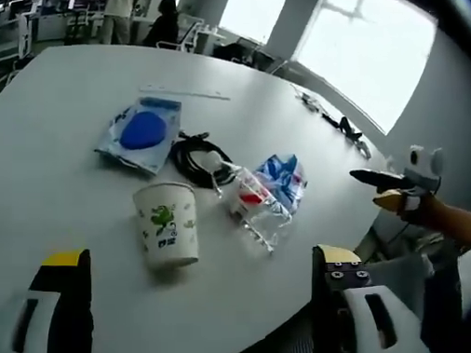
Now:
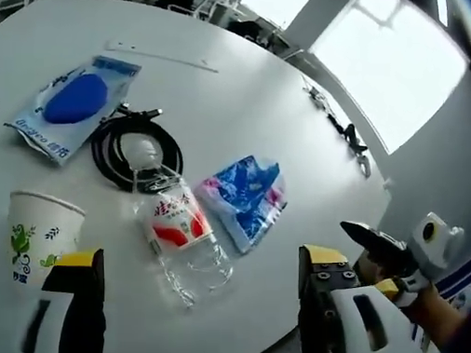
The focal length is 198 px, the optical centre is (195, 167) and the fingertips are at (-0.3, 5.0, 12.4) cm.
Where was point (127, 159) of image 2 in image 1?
[201, 166]
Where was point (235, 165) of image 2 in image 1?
[266, 162]
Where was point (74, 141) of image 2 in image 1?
[157, 159]
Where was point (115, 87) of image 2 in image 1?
[169, 119]
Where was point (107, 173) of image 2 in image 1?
[191, 177]
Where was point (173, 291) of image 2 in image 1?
[258, 242]
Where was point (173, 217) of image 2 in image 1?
[250, 188]
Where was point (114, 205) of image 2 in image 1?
[202, 197]
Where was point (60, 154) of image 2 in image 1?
[152, 168]
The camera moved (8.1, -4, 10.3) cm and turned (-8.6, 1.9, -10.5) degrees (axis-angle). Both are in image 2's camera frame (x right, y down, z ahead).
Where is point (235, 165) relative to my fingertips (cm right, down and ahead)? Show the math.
In image 1: (266, 162)
Lens distortion: too large to triangulate
Estimated depth ≈ 29.6 cm
Right of the camera = (x - centre x) × depth / focal length = (235 - 195) × 29.6 / 198 = 6.0 cm
Down from the camera = (y - centre y) × depth / focal length = (165 - 167) × 29.6 / 198 = -0.3 cm
Offset = (right, down, depth) - fingertips = (6.0, -0.3, 29.6) - (-0.3, 5.0, 12.4) = (6.3, -5.3, 17.2) cm
Is that point where the fingertips would close? no
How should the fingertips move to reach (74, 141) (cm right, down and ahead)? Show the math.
In image 1: (157, 159)
Lens distortion: too large to triangulate
Estimated depth ≈ 20.1 cm
Right of the camera ≈ -14.3 cm
Down from the camera ≈ -3.1 cm
Offset = (right, down, depth) - fingertips = (-14.3, -3.1, 20.1) - (-0.3, 5.0, 12.4) = (-14.0, -8.1, 7.7) cm
Is that point where the fingertips would close? no
